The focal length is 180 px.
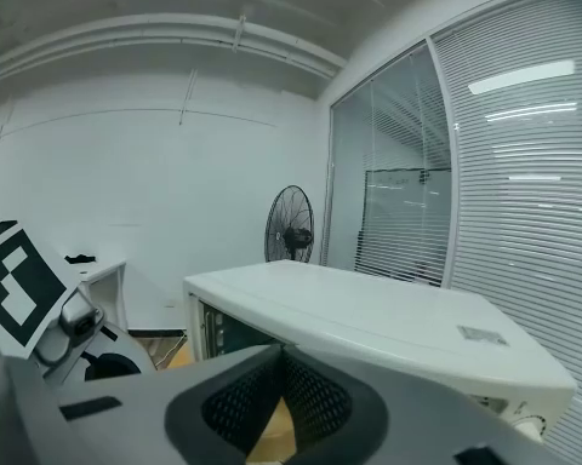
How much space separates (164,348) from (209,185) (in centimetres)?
155.3

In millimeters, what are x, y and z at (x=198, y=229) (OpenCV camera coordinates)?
(-826, -41, 1533)

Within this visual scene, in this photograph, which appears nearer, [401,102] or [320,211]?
[401,102]

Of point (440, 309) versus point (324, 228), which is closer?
point (440, 309)

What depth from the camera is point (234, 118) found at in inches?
62.96

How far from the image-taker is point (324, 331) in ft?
0.436

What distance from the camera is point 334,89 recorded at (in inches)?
62.12

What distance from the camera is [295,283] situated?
0.858ft

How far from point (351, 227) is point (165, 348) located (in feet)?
6.425

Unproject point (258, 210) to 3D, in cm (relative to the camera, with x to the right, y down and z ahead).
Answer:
(-30.2, -21.5, 172.2)

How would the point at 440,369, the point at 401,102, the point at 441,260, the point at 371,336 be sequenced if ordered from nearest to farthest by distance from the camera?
the point at 440,369 → the point at 371,336 → the point at 441,260 → the point at 401,102

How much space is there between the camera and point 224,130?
1574 mm

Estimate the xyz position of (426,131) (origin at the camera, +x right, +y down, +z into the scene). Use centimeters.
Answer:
(72.9, -57.1, 82.3)

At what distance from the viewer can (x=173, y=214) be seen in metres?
1.448

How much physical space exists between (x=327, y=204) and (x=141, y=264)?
1.787 metres

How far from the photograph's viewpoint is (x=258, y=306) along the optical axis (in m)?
0.169

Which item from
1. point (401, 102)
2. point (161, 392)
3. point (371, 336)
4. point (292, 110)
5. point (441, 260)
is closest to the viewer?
point (161, 392)

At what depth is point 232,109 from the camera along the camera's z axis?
1587mm

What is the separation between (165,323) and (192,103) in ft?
6.998

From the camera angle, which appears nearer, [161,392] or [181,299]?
[161,392]

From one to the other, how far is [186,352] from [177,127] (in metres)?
1.808

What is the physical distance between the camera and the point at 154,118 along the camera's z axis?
1.327 m

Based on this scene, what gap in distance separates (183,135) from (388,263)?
193.8 cm
